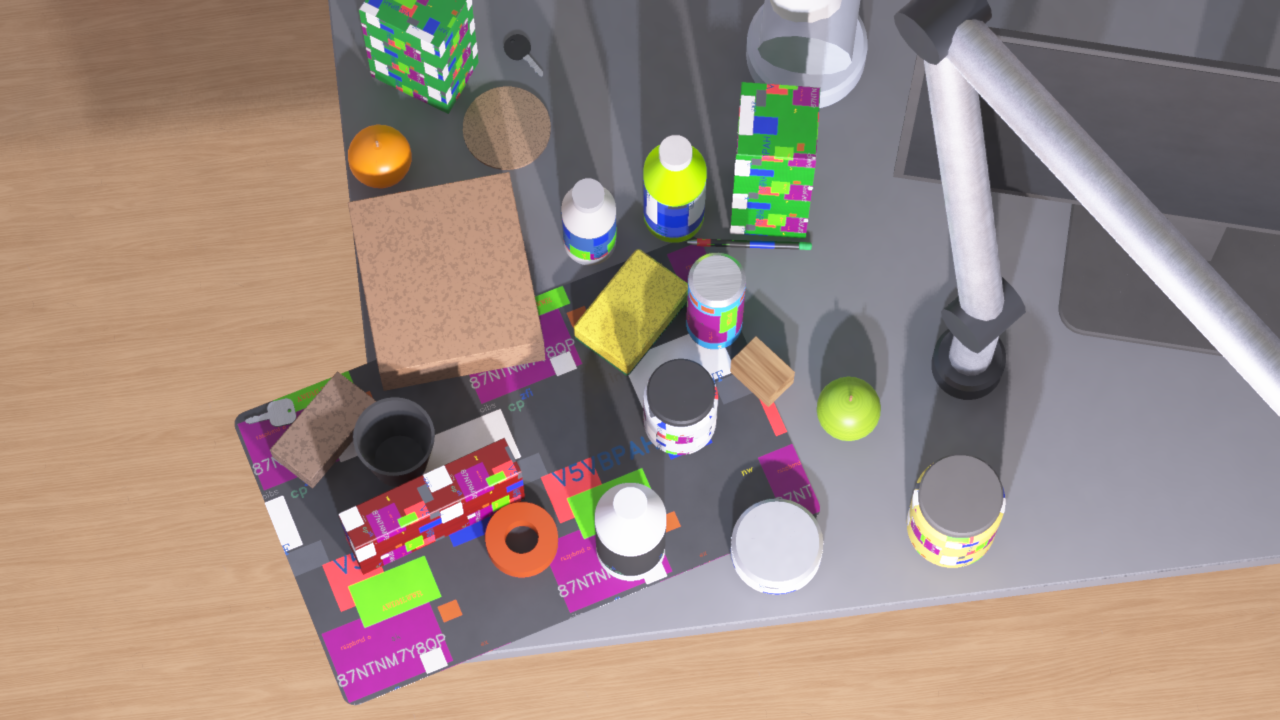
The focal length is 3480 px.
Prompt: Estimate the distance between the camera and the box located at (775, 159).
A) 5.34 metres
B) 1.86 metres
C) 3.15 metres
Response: C

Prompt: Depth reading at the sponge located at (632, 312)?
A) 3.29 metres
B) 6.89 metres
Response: A

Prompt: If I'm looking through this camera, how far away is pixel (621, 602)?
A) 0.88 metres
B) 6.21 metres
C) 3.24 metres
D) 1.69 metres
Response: C

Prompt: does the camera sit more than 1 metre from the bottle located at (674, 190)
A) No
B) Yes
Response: B

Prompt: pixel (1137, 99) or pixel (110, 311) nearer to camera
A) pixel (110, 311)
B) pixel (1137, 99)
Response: B

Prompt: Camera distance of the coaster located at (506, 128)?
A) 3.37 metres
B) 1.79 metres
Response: A

